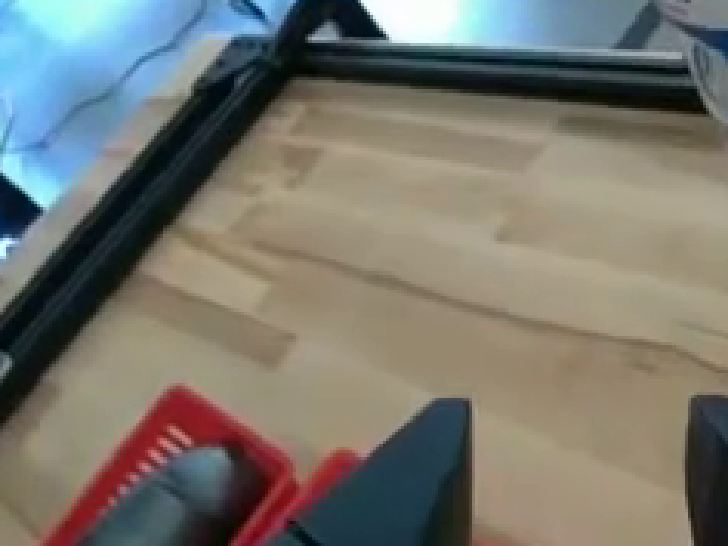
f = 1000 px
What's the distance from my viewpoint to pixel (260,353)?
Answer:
Approximately 56.9 cm.
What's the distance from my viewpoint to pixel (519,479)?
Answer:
Approximately 40.8 cm.
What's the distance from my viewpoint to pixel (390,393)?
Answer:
Approximately 48.6 cm.
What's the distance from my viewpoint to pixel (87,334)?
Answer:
Approximately 69.4 cm.
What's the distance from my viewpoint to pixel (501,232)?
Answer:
Approximately 51.2 cm.
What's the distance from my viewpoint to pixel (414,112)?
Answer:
Approximately 63.4 cm.
